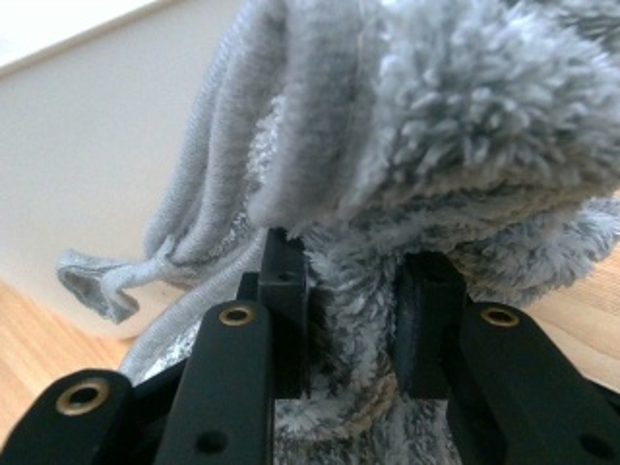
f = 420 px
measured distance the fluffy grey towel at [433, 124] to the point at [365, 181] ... 1.5 centimetres
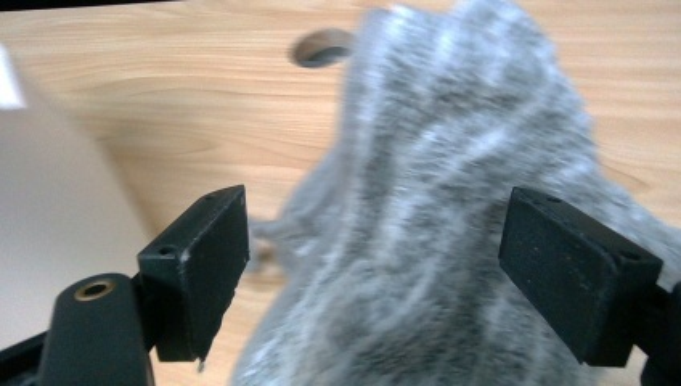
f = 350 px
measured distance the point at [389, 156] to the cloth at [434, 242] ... 2.5 centimetres
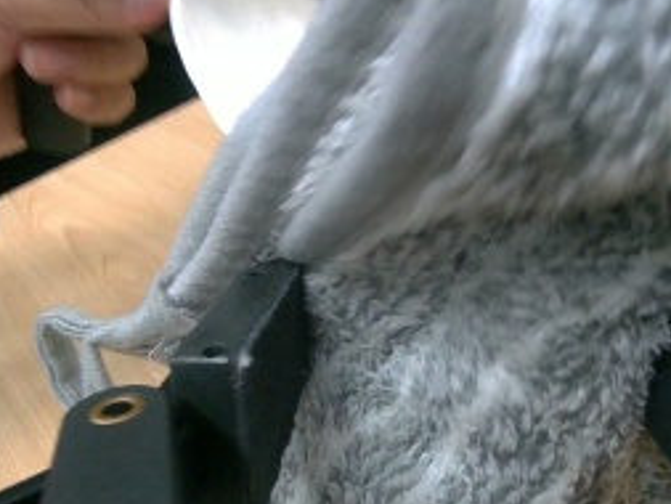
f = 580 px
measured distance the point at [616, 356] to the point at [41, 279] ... 35.4 centimetres
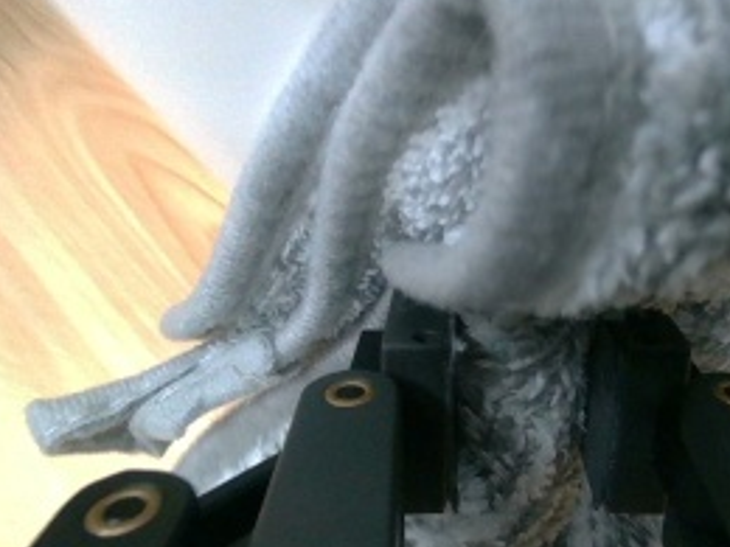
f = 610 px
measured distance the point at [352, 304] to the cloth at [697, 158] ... 5.9 centimetres
